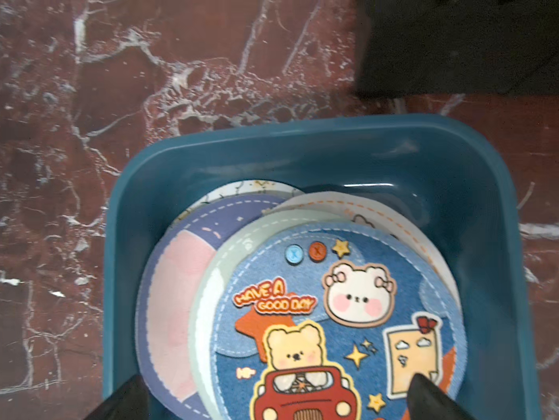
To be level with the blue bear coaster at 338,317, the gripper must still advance 0.087m.
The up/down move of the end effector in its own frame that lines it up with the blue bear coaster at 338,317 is 0.049m down.
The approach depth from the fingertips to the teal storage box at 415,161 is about 0.126m.
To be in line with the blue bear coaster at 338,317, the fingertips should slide 0.045m to the right.
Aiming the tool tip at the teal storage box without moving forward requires 0.097m to the right and 0.047m up.
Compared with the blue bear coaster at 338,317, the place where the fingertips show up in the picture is lower.
